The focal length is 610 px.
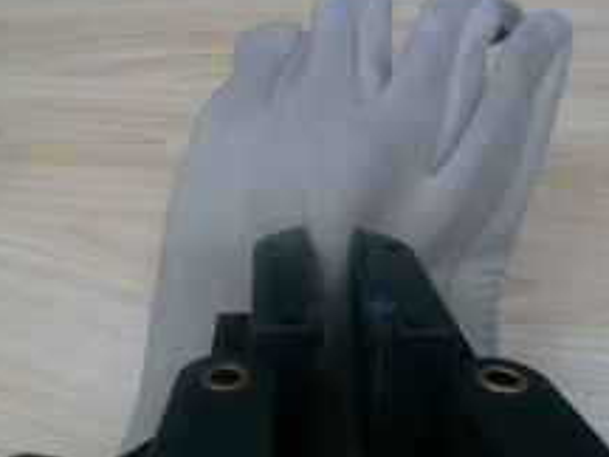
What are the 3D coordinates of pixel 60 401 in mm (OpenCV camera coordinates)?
(-87, 62, 210)

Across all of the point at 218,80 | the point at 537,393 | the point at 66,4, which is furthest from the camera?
the point at 66,4

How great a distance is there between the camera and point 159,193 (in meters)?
0.272

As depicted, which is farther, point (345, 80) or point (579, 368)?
point (579, 368)

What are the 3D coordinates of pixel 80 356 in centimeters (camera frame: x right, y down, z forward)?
(-8.4, 4.8, 22.2)

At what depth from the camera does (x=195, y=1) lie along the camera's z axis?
37.0 cm

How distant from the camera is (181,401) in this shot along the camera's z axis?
0.222ft

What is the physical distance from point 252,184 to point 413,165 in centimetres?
3.7

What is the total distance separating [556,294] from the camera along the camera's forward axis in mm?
221

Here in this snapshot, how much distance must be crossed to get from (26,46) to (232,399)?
1.164 feet

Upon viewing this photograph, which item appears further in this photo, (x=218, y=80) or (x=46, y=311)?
(x=218, y=80)

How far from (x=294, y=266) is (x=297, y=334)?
1.8cm

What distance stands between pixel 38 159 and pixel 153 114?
0.200ft

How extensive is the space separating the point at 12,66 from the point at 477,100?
0.954ft

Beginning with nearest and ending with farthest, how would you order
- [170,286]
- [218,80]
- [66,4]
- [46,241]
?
[170,286] → [46,241] → [218,80] → [66,4]

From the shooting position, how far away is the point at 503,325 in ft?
0.707

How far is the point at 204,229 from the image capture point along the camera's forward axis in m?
0.143

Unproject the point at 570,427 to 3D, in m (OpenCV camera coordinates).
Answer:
(0.028, 0.021, 0.065)

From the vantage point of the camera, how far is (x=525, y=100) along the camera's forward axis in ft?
0.510

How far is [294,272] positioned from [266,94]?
82 millimetres

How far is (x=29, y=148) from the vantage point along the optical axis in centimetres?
30.0

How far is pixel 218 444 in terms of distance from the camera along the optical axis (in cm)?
6.1

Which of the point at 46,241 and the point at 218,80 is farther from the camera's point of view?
the point at 218,80
